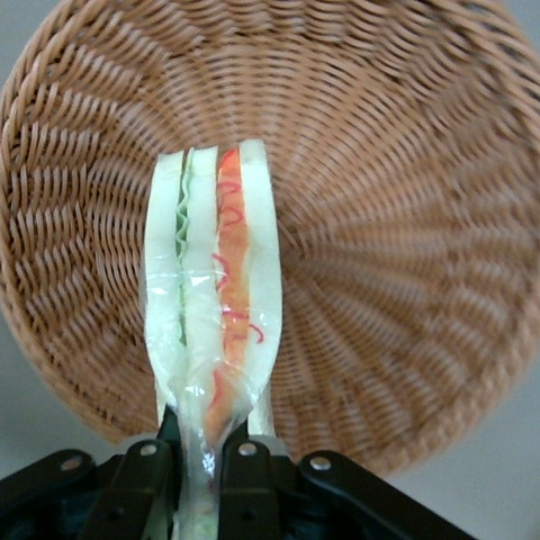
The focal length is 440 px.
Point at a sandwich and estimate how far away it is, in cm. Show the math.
Pixel: (213, 325)
Edges: (145, 341), (280, 338)
Apparent size = sqrt((280 - 145)**2 + (341 - 338)**2) = 135 px
Real size ~ 4.4 cm
Distance = focal length * real size / apparent size = 440 * 4.4 / 135 = 14.3 cm
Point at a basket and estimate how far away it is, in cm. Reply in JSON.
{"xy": [410, 225], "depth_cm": 24.4}
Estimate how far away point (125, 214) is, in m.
0.26
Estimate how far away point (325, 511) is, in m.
0.10
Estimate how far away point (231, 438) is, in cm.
12.6
